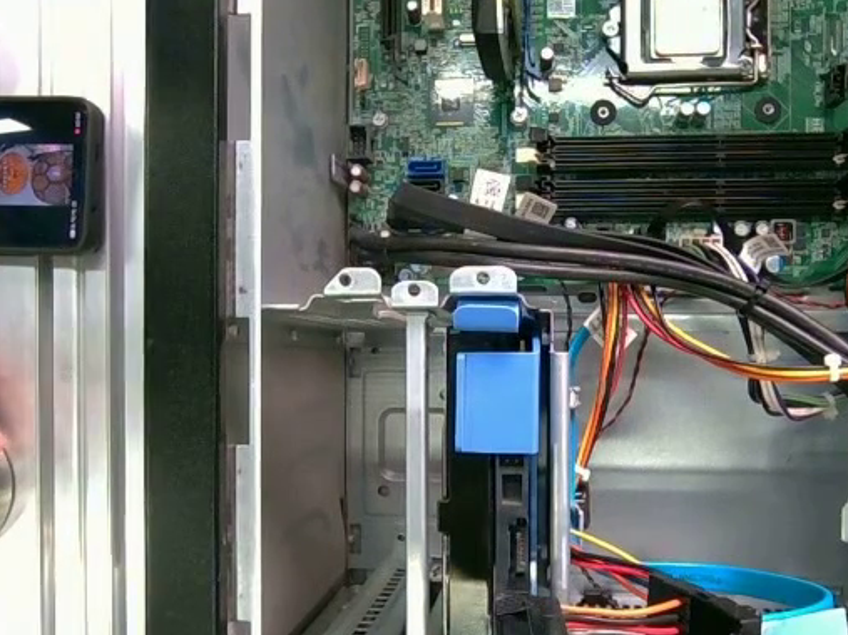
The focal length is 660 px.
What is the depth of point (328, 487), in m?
0.297
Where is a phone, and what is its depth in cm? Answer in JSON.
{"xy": [29, 162], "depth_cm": 33.5}
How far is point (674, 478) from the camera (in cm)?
32.1
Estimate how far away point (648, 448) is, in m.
0.322
